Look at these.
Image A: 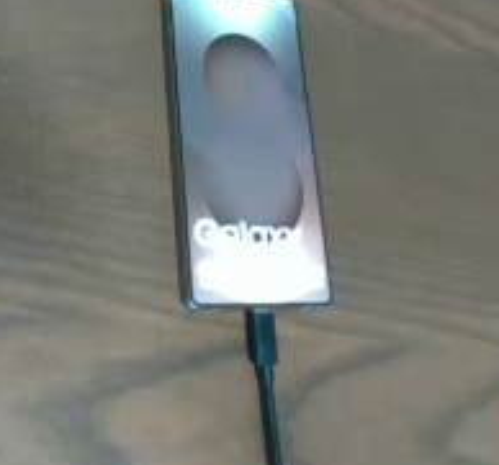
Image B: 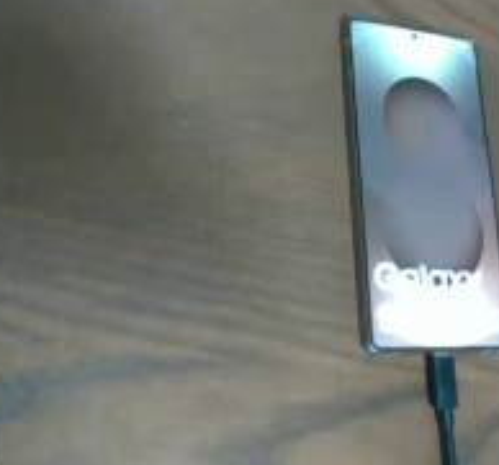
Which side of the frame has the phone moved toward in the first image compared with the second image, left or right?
left
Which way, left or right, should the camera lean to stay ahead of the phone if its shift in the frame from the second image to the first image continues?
left
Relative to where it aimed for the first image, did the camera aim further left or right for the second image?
left
